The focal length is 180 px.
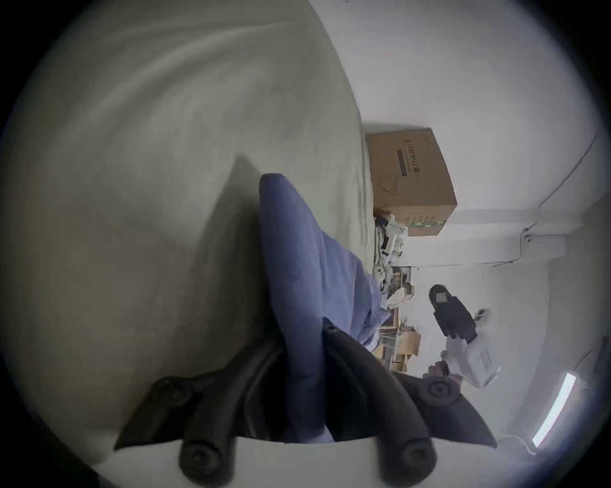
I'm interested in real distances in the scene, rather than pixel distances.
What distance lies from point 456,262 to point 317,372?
11.988 feet

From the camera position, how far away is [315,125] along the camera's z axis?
0.184m

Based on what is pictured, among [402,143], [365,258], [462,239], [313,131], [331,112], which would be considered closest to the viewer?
[313,131]

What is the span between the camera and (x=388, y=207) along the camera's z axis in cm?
91.3

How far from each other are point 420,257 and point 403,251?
0.339m

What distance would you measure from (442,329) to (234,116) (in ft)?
1.306

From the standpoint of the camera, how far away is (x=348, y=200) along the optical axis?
0.321 m

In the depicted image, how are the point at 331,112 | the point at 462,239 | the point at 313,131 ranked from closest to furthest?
the point at 313,131, the point at 331,112, the point at 462,239

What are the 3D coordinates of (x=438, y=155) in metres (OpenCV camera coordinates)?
(0.825, -0.554, 0.835)

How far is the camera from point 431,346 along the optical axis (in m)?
2.312

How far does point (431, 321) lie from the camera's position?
8.047 feet

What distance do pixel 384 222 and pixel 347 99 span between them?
0.643 metres

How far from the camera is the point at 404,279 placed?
259.8cm

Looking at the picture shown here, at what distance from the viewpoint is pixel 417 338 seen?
2354 mm

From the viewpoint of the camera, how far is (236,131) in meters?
0.079

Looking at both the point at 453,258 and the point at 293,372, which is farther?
the point at 453,258

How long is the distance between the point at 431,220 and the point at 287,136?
1.166 metres

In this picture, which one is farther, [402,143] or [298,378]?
[402,143]

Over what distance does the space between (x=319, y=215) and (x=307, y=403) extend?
0.521 ft

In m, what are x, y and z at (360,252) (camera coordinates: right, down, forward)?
(0.124, 0.017, 0.403)

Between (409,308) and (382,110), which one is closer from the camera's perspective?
(382,110)

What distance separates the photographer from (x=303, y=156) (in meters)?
0.152

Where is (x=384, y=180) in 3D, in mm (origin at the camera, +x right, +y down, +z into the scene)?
(459, -376, 953)
